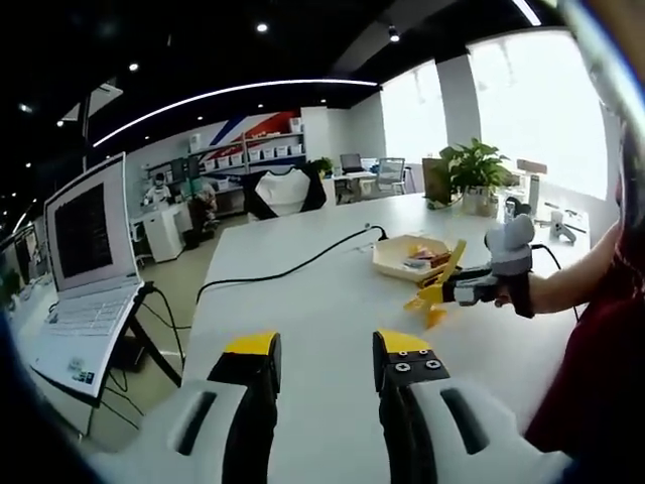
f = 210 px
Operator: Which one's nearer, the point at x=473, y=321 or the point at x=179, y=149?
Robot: the point at x=473, y=321
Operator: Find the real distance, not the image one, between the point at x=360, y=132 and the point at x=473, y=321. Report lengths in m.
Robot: ~5.14 metres
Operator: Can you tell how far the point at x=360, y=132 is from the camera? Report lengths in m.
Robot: ~4.62 metres
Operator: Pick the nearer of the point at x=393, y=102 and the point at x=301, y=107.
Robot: the point at x=393, y=102
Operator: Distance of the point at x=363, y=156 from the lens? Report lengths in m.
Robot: ~4.79 metres
